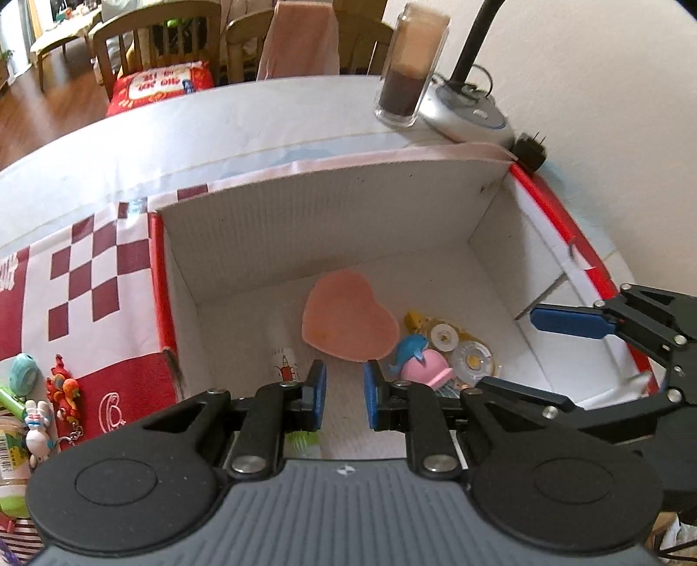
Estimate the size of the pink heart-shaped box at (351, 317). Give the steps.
Actual size ≈ 7.1 cm
Edges: (307, 299), (398, 336)
Apparent size = √((398 − 307)² + (336 − 299)²) = 98 px
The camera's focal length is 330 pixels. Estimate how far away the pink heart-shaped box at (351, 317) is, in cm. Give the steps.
Depth = focal length × actual size / apparent size = 330 × 7.1 / 98 = 23.9 cm
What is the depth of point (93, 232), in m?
0.247
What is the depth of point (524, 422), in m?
0.073
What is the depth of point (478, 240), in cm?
30.3
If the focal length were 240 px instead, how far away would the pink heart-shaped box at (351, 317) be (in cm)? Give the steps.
Depth = focal length × actual size / apparent size = 240 × 7.1 / 98 = 17.4 cm
